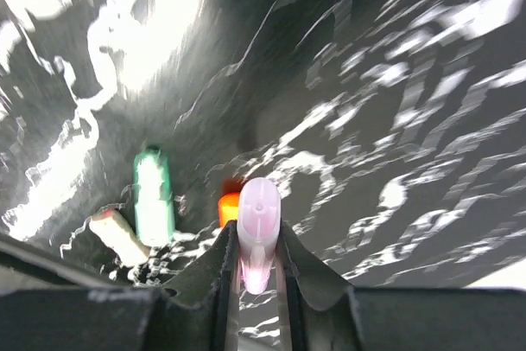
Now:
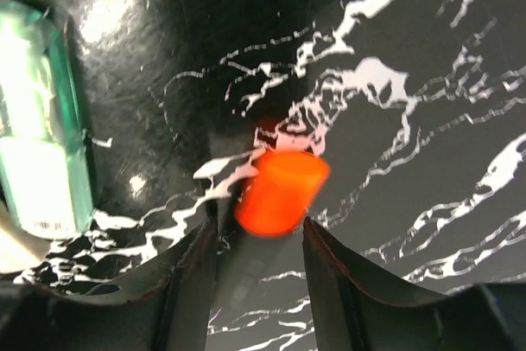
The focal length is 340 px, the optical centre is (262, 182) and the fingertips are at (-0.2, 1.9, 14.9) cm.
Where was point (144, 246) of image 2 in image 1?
[198, 250]
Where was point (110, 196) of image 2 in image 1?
[182, 223]
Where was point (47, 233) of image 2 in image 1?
[151, 243]
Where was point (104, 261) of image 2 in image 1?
[176, 260]
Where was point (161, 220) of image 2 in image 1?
[208, 234]
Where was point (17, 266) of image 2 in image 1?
[136, 262]
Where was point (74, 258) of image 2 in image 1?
[161, 259]
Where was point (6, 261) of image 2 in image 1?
[129, 260]
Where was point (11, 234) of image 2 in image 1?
[136, 244]
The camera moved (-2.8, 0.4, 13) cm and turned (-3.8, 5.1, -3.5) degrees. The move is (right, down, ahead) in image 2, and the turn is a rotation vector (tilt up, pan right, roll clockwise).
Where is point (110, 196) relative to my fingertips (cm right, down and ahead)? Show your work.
In image 1: (182, 223)
Lens distortion: small
Without the rotation = (182, 223) rotated by (3.8, -5.1, 3.5) degrees = (148, 195)
Disparity in x = 148 - 110 = 38 px
Pixels from centre = 148 - 262 = -114 px
Depth = (focal length * move right - pixels from centre * move ahead) / disparity = (340 * (-2.8) - (-114) * 13) / 38 = (-952 - (-1482)) / 38 = 530 / 38 = 13.9 cm
Right of the camera = (x - centre x) * depth / focal length = (110 - 262) * 13.9 / 340 = -6.2 cm
Down from the camera = (y - centre y) * depth / focal length = (196 - 182) * 13.9 / 340 = 0.6 cm
From the fingertips = (right, down, depth) - fingertips = (-6.2, 0.6, 13.9) - (-0.2, 1.9, 14.9) = (-6.0, -1.3, -1.0) cm
Would the fingertips close on that exact spot? no
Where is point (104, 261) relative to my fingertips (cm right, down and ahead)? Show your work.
In image 1: (176, 260)
Lens distortion: small
Without the rotation = (176, 260) rotated by (3.8, -5.1, 3.5) degrees = (140, 232)
Disparity in x = 140 - 104 = 36 px
Pixels from centre = 140 - 262 = -122 px
Depth = (focal length * move right - pixels from centre * move ahead) / disparity = (340 * (-2.8) - (-122) * 13) / 36 = (-952 - (-1586)) / 36 = 634 / 36 = 17.6 cm
Right of the camera = (x - centre x) * depth / focal length = (104 - 262) * 17.6 / 340 = -8.2 cm
Down from the camera = (y - centre y) * depth / focal length = (261 - 182) * 17.6 / 340 = 4.1 cm
From the fingertips = (right, down, depth) - fingertips = (-8.2, 4.1, 17.6) - (-0.2, 1.9, 14.9) = (-8.0, 2.2, 2.7) cm
Would the fingertips close on that exact spot? no
